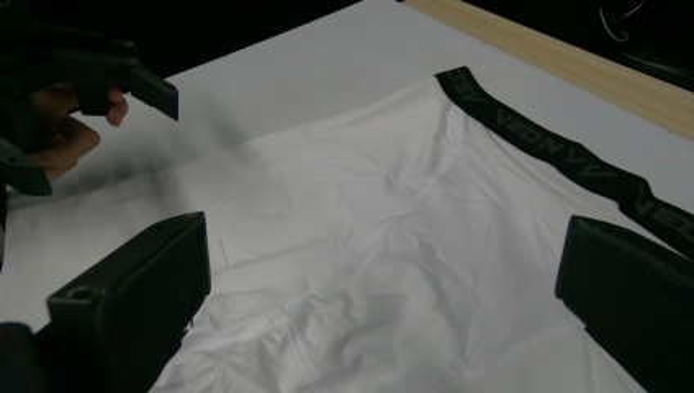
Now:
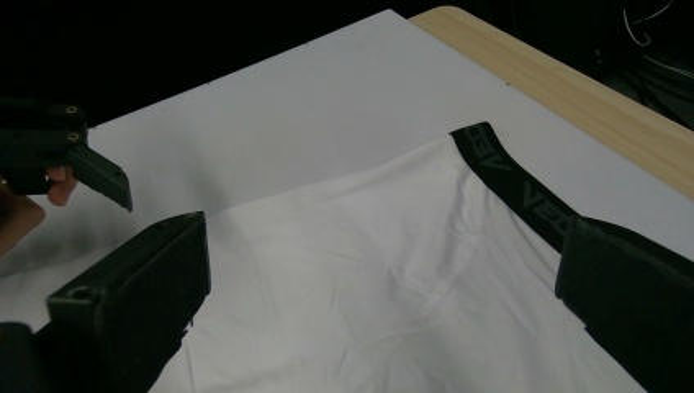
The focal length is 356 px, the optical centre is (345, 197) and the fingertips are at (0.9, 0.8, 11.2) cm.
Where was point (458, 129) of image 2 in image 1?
[441, 72]
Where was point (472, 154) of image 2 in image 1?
[453, 91]
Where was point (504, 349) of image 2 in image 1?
[482, 219]
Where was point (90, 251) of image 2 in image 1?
[132, 177]
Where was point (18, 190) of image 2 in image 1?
[86, 109]
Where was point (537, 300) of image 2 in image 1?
[509, 185]
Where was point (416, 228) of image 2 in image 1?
[407, 145]
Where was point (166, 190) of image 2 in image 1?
[193, 135]
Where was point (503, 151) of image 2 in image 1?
[479, 88]
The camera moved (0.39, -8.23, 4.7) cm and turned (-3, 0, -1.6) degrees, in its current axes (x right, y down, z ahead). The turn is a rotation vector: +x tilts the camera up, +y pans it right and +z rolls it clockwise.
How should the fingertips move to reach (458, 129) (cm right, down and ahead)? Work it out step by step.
In image 1: (441, 72)
Lens distortion: small
Without the rotation = (441, 72) rotated by (3, 0, 1.6) degrees = (447, 53)
Parallax in y = 53 - 129 = -76 px
Pixels from centre = 53 - 197 = -144 px
Depth = (focal length · move down - pixels from centre · move ahead) / parallax = (356 · (-8.23) - (-144) · 4.7) / (-76) = (-2929.88 - (-676.8)) / (-76) = -2253.08 / (-76) = 29.6 cm
Right of the camera = (x - centre x) · depth / focal length = (458 - 345) · 29.6 / 356 = 9.4 cm
Down from the camera = (y - centre y) · depth / focal length = (129 - 197) · 29.6 / 356 = -5.7 cm
From the fingertips = (right, down, depth) - fingertips = (9.4, -5.7, 29.6) - (0.9, 0.8, 11.2) = (8.5, -6.5, 18.4) cm
Between the fingers? no
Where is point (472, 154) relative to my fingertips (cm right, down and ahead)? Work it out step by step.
In image 1: (453, 91)
Lens distortion: small
Without the rotation = (453, 91) rotated by (3, 0, 1.6) degrees = (458, 74)
Parallax in y = 74 - 154 = -80 px
Pixels from centre = 74 - 197 = -123 px
Depth = (focal length · move down - pixels from centre · move ahead) / parallax = (356 · (-8.23) - (-123) · 4.7) / (-80) = (-2929.88 - (-578.1)) / (-80) = -2351.78 / (-80) = 29.4 cm
Right of the camera = (x - centre x) · depth / focal length = (472 - 345) · 29.4 / 356 = 10.5 cm
Down from the camera = (y - centre y) · depth / focal length = (154 - 197) · 29.4 / 356 = -3.6 cm
From the fingertips = (right, down, depth) - fingertips = (10.5, -3.6, 29.4) - (0.9, 0.8, 11.2) = (9.6, -4.4, 18.2) cm
Between the fingers? no
